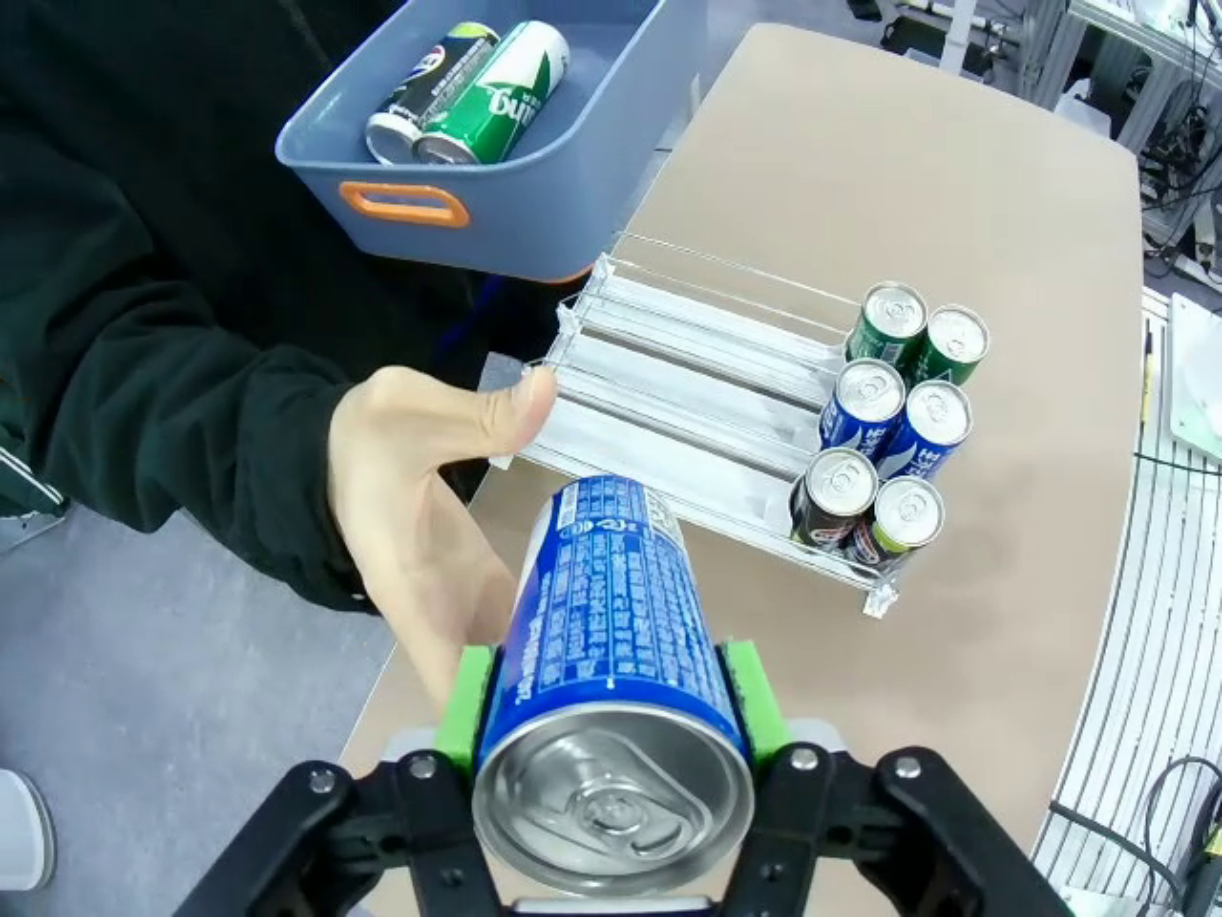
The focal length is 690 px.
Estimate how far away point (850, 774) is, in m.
0.100
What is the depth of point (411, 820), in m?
0.090
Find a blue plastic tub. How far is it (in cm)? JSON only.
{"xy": [537, 214], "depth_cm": 32.6}
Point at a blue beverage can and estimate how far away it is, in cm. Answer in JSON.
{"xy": [613, 772], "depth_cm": 10.4}
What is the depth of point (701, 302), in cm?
67.1
